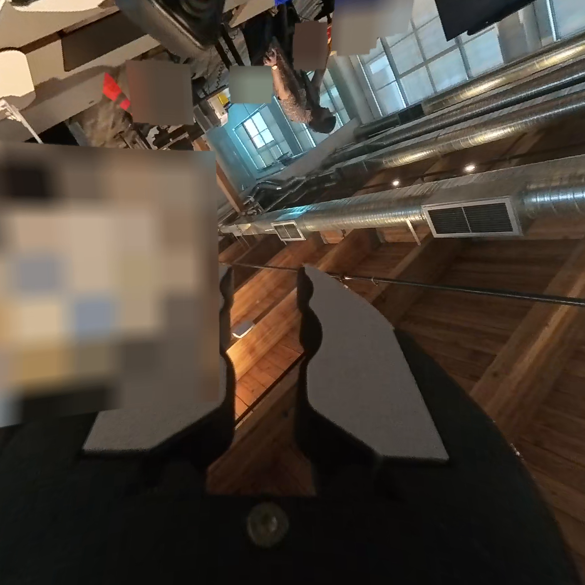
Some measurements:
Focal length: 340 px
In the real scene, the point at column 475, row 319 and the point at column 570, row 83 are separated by 11.9 feet, point to point.
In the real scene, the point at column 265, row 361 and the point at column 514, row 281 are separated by 8.1 feet, point to point.
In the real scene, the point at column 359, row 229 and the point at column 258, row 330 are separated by 6.4 feet, point to point.
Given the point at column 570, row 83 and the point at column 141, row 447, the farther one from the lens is the point at column 570, row 83.
